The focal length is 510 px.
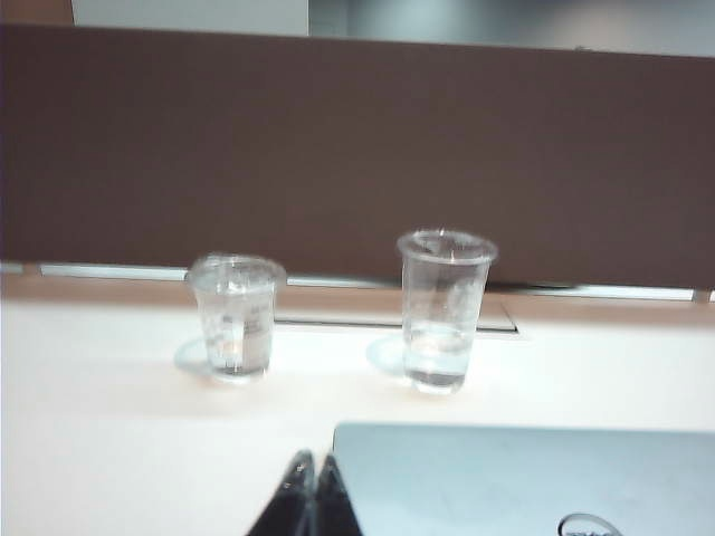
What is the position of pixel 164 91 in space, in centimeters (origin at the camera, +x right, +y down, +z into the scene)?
(-26.6, -23.5, 67.0)

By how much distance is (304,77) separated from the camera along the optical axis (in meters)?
0.662

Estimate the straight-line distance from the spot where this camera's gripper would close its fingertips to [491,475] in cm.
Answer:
31.1

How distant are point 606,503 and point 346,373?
0.266m

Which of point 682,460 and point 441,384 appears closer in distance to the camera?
point 682,460

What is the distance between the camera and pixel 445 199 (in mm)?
718

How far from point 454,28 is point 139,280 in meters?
1.308

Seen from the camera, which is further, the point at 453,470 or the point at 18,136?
the point at 18,136

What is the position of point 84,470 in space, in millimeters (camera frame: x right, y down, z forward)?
(-213, 152, 384)

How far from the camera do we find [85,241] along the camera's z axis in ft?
2.459

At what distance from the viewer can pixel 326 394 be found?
49.4cm

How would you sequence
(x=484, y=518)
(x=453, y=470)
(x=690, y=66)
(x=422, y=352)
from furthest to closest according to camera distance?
(x=690, y=66), (x=422, y=352), (x=453, y=470), (x=484, y=518)

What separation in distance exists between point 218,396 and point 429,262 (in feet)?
0.778

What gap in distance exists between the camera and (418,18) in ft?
5.260

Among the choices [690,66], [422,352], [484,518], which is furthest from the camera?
[690,66]

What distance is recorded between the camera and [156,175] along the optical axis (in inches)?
27.99

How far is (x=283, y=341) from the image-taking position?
1.960 ft

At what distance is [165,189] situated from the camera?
0.718 m

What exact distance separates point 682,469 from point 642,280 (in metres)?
0.434

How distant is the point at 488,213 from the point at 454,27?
112.7 centimetres

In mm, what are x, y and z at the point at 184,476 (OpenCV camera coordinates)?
(-137, 156, 383)

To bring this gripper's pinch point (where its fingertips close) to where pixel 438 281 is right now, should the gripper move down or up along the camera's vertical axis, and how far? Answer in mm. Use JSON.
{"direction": "up", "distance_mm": 27}

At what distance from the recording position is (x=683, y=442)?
0.414 meters

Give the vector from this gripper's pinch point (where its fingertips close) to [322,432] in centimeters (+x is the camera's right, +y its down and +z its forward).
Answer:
(-2.9, 10.3, 34.3)

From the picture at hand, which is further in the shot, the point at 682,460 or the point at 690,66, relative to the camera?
the point at 690,66

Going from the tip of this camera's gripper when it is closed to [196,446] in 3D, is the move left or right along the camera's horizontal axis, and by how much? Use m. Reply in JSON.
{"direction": "left", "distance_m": 0.130}

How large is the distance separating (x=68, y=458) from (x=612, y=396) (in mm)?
492
